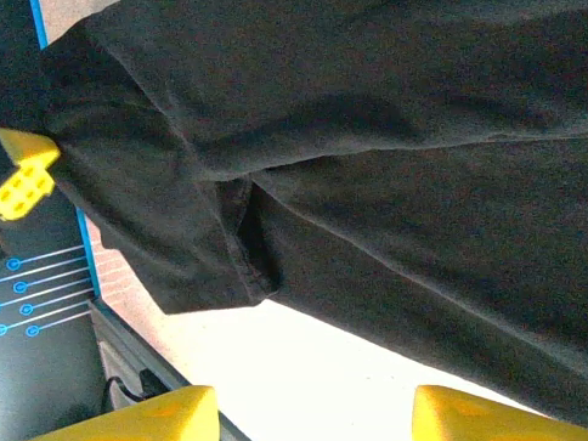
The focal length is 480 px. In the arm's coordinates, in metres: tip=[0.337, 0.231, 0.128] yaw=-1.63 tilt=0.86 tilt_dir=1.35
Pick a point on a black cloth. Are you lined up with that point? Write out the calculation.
Black cloth: at (417, 140)
Going straight down, the gripper lands at: (559, 256)
Gap right in the image ≈ -0.060 m
Gap up in the image ≈ 0.034 m
Image right, in the arm's axes = (cos(yaw), sin(yaw)) = (cos(-1.63), sin(-1.63)) = (-0.059, -0.998)
Image up, in the arm's axes = (-sin(yaw), cos(yaw)) = (0.998, -0.059)
Move = gap right × image right + gap up × image up = -0.060 × (-0.059, -0.998) + 0.034 × (0.998, -0.059) = (0.037, 0.058) m
Target = tip + move = (0.337, 0.231) + (0.037, 0.058) = (0.374, 0.289) m
Distance to move = √(0.037² + 0.058²) = 0.069 m
Lined up (within 0.02 m)? 0.069 ≥ 0.02, so no
